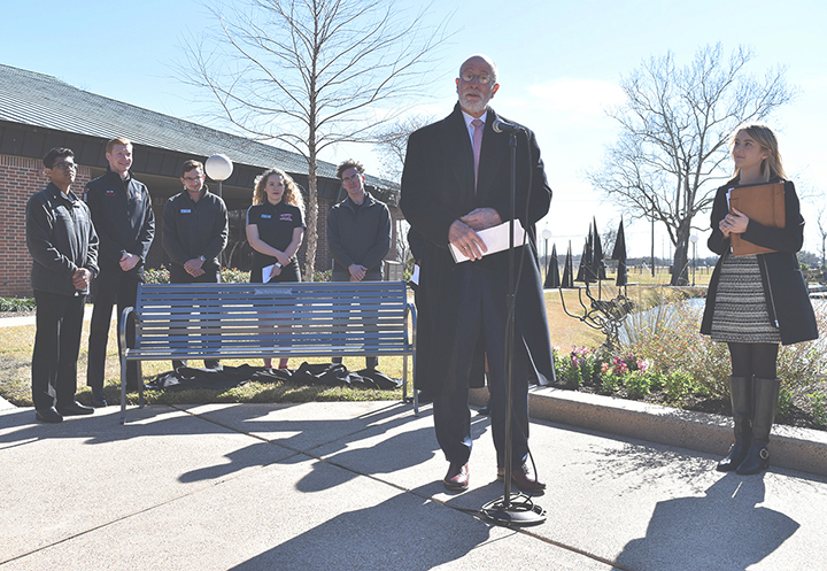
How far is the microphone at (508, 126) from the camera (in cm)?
257.8
